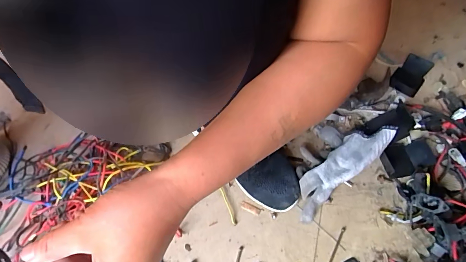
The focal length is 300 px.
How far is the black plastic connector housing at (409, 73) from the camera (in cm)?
62.6
